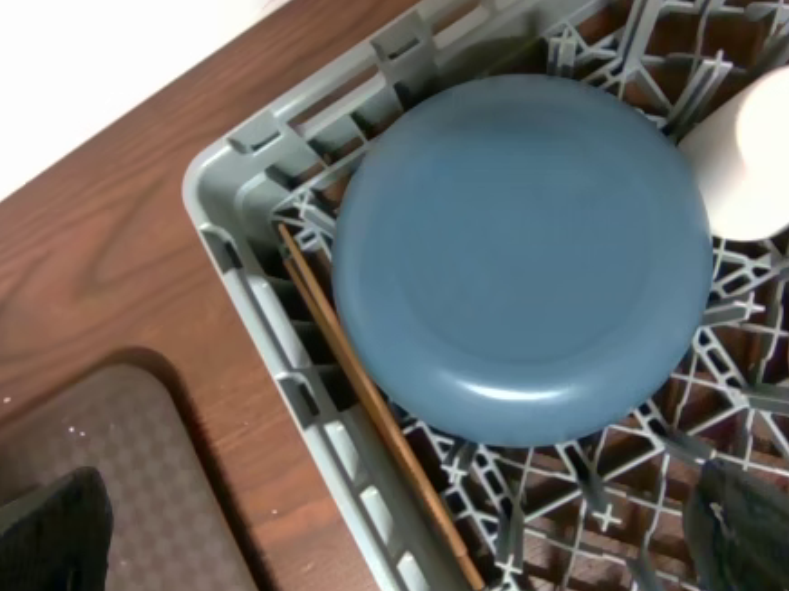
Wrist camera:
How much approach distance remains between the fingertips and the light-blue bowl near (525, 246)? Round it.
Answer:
Roughly 19 cm.
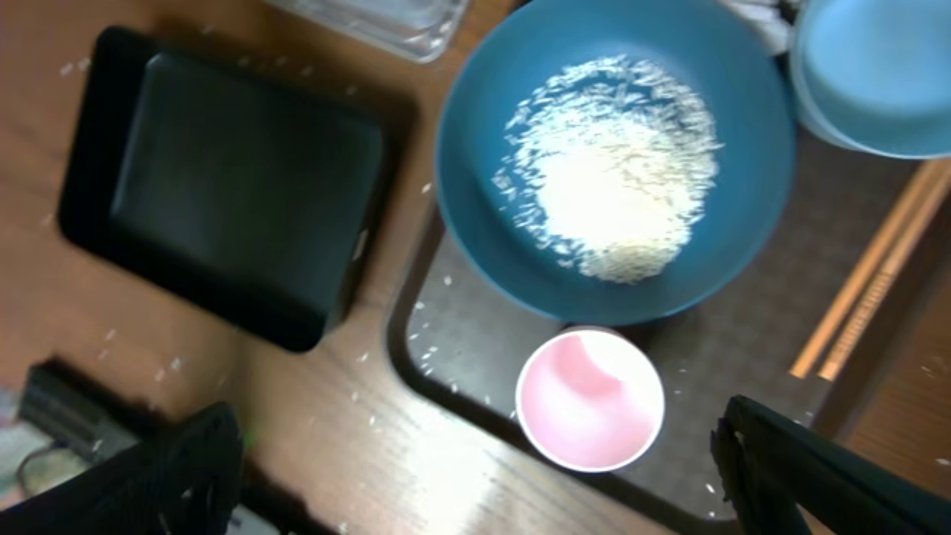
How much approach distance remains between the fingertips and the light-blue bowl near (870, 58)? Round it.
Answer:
Roughly 24 cm.
